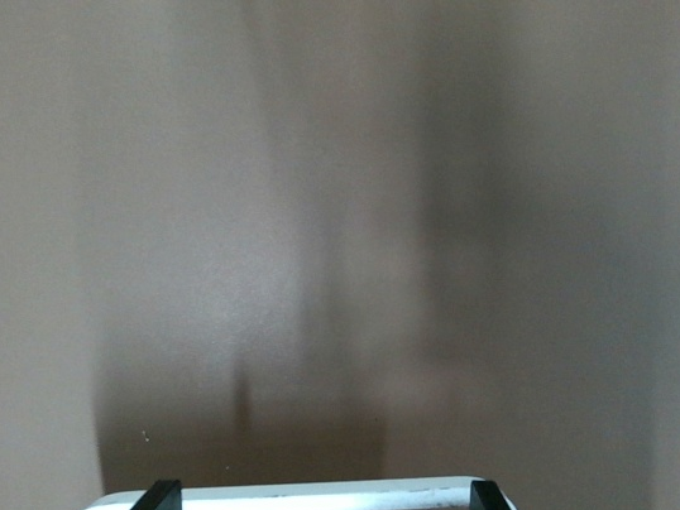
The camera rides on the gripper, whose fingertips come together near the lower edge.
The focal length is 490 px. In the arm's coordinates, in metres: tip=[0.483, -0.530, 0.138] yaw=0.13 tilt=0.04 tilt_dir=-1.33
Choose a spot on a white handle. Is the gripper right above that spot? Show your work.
White handle: at (291, 500)
Spot straight below the gripper: (340, 376)
Error right in the image ~ -0.013 m
Error up in the image ~ -0.007 m
Image right, in the arm's axes = (cos(yaw), sin(yaw)) = (cos(0.13), sin(0.13)) = (0.992, 0.130)
Image up, in the arm's axes = (-sin(yaw), cos(yaw)) = (-0.130, 0.992)
Move = error right * image right + error up * image up = -0.013 * (0.992, 0.130) + (-0.007) * (-0.130, 0.992) = (-0.012, -0.009) m
Goal = tip + move = (0.483, -0.530) + (-0.012, -0.009) = (0.471, -0.539) m
Length of the move = sqrt((-0.012)**2 + (-0.009)**2) = 0.015 m
Lined up (within 0.02 m)? 0.015 < 0.02, so yes
